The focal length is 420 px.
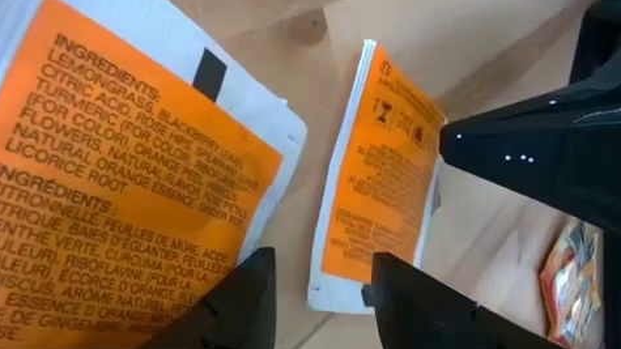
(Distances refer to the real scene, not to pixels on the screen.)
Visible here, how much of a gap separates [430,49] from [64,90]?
0.134 m

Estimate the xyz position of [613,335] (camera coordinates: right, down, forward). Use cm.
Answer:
(32.2, 17.1, 45.3)

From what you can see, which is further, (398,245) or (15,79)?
(398,245)

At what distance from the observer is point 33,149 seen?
6.2cm

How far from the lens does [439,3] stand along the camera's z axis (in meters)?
0.168

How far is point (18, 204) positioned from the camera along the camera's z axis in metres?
0.061

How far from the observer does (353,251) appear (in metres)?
0.134

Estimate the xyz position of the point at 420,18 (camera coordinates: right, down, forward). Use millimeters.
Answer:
(40, -56, 158)

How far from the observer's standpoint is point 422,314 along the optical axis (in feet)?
0.247

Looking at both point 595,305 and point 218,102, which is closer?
point 218,102

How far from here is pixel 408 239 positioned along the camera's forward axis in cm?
15.9

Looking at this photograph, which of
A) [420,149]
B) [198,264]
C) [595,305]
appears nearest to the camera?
[198,264]

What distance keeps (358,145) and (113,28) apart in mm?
79

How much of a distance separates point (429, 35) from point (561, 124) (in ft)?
0.191

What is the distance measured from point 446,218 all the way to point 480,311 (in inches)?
4.44

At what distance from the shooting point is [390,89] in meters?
0.145

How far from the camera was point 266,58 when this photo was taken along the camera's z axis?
0.107 meters

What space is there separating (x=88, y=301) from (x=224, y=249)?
1.19 inches

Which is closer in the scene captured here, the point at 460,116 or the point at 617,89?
the point at 617,89

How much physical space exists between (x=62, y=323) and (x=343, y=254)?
0.083m

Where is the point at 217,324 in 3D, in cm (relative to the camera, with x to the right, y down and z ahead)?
(-1.5, 2.4, 6.5)

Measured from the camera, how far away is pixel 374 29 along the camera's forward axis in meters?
0.138

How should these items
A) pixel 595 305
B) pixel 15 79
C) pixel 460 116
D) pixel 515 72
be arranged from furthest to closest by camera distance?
1. pixel 595 305
2. pixel 515 72
3. pixel 460 116
4. pixel 15 79
